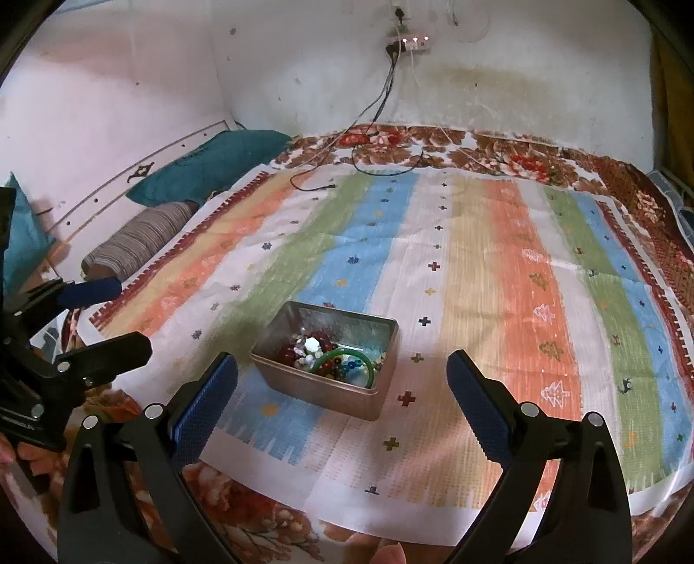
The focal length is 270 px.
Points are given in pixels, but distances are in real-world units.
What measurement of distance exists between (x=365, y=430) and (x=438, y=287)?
0.772 feet

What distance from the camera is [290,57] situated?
33.41 inches

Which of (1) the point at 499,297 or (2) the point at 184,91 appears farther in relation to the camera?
(2) the point at 184,91

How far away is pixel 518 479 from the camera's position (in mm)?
42

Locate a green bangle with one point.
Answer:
(345, 362)

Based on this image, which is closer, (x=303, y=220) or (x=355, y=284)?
(x=355, y=284)

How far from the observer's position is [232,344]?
0.35 metres

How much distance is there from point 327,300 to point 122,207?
0.93 metres

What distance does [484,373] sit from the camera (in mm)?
272

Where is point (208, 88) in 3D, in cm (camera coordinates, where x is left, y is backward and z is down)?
(70.9, -95.8, -100.3)

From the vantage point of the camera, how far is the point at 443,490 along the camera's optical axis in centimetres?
17.8

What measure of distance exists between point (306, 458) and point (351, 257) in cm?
33.9

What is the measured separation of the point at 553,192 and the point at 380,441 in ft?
2.59

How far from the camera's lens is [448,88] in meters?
0.76

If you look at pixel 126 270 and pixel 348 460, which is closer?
pixel 348 460

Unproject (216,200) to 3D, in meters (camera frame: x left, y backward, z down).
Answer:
(0.439, -0.793, -0.281)

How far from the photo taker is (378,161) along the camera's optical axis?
841 millimetres

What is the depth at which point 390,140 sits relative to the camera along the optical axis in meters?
0.94
